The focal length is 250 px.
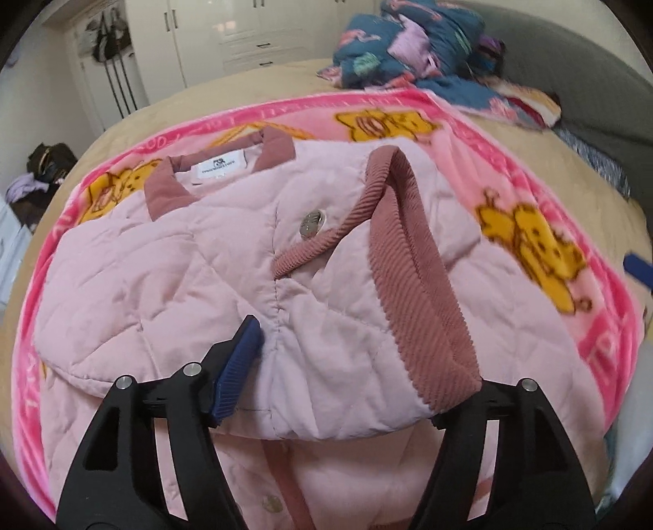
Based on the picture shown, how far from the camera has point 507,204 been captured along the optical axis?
290mm

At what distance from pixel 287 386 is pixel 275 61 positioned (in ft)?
8.819

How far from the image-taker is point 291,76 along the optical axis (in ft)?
3.007

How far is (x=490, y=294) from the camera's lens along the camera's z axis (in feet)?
0.595

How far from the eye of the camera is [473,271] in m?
0.197

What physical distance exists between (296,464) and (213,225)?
0.648 ft

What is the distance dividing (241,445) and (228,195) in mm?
223

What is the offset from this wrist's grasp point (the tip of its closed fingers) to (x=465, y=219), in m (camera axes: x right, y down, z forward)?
(0.144, -0.076, 0.099)

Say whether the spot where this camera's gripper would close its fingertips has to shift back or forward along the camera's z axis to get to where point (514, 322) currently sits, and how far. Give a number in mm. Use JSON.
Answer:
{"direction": "forward", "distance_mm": 32}

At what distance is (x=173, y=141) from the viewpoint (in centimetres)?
46.9

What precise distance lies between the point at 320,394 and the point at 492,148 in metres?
0.558

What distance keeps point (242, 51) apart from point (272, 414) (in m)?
2.646

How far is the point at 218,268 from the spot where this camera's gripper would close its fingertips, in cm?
9.1

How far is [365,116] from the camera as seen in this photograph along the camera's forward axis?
47.7 centimetres

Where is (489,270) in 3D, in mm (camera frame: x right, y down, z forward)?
(148, 10, 194)

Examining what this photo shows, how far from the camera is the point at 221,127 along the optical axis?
19.18 inches

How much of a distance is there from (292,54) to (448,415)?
275.3cm

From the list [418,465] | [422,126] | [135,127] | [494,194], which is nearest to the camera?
[418,465]

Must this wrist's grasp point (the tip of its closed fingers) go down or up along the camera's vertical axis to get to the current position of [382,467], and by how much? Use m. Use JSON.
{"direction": "down", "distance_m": 0.095}

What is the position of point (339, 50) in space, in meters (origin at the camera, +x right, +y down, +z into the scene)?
(0.053, -0.835, 0.746)

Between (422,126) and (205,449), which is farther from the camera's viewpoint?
(422,126)

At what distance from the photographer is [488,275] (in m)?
0.191

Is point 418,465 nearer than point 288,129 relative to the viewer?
Yes

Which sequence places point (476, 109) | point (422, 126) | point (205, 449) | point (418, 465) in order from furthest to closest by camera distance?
point (476, 109) → point (422, 126) → point (418, 465) → point (205, 449)

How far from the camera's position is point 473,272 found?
19.7 centimetres

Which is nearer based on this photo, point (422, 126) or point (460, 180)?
point (460, 180)

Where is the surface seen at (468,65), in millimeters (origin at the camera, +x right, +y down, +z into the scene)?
(681, -930, 784)
